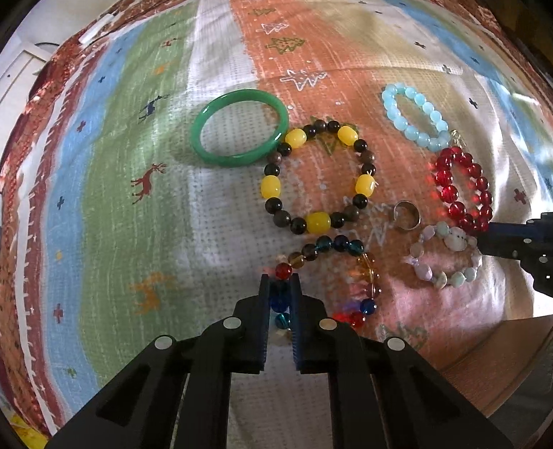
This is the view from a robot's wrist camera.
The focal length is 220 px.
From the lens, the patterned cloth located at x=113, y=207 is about 0.141 metres away.
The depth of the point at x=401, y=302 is 0.111 metres.
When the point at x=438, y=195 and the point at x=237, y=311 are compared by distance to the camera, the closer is the point at x=237, y=311.
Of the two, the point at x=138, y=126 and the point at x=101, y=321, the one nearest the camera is the point at x=101, y=321.
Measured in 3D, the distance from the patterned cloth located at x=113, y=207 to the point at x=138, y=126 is 0.080 metres.
